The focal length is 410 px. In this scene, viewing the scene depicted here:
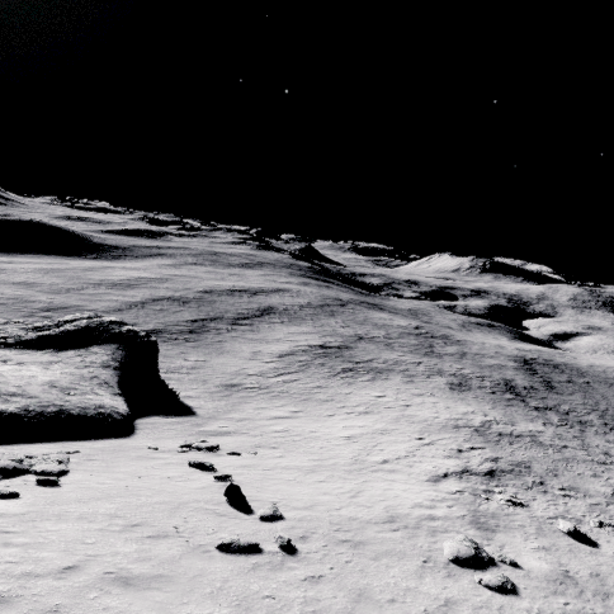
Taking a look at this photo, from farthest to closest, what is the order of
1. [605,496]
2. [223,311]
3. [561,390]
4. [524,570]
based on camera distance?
[223,311]
[561,390]
[605,496]
[524,570]

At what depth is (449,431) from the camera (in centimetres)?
2850

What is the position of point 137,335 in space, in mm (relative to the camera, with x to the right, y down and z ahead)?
(-15094, 2722, 37327)

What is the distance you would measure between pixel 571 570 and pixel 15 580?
1469cm

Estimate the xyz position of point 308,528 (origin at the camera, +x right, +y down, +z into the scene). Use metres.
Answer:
(0.09, 6.86, 12.48)

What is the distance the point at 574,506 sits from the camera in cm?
1879

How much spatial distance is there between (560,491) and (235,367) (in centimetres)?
3274

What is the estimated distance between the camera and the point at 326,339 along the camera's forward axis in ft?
196

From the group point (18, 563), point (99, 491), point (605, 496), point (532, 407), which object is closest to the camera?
point (18, 563)

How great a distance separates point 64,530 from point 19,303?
200 ft

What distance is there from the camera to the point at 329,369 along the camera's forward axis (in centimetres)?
4629

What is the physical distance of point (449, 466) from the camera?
877 inches

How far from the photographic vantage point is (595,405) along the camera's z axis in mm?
45864

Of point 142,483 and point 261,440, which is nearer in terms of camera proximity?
point 142,483

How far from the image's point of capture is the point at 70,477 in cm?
1471

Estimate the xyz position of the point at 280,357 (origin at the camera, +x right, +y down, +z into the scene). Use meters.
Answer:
(-3.07, 6.37, 50.08)

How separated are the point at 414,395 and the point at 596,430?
17.9 meters

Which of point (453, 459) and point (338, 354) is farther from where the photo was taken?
point (338, 354)

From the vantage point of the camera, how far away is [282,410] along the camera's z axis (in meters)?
31.8

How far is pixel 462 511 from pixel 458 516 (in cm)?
73

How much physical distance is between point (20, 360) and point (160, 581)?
29102 mm

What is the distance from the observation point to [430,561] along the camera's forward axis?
11.5 m

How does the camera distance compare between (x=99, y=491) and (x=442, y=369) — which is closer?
(x=99, y=491)
